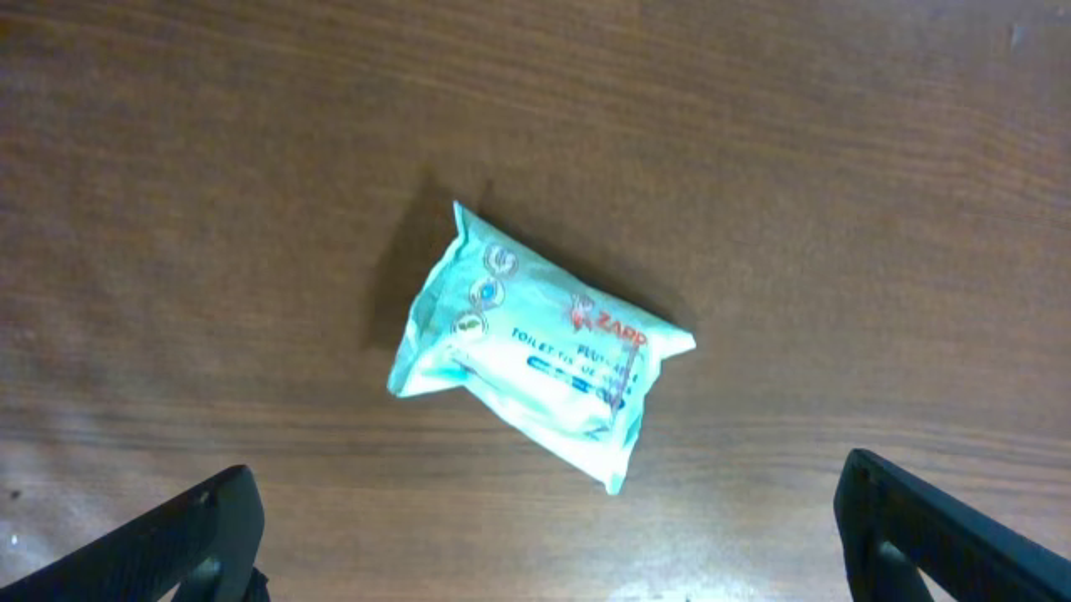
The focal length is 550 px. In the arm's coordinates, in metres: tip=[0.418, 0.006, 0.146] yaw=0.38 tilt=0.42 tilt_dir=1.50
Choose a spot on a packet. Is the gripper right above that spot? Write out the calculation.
Packet: at (519, 335)
Where the gripper would land: (474, 363)
Gap right in the image ≈ 0.018 m
Gap up in the image ≈ 0.011 m
Image right, in the arm's axes = (cos(yaw), sin(yaw)) = (cos(0.38), sin(0.38)) = (0.929, 0.371)
Image up, in the arm's axes = (-sin(yaw), cos(yaw)) = (-0.371, 0.929)
Move = gap right * image right + gap up * image up = 0.018 * (0.929, 0.371) + 0.011 * (-0.371, 0.929) = (0.013, 0.017) m
Target = tip + move = (0.418, 0.006) + (0.013, 0.017) = (0.431, 0.023) m
Distance to move = sqrt(0.013^2 + 0.017^2) = 0.021 m
Lined up (within 0.02 m)? 0.021 >= 0.02, so no
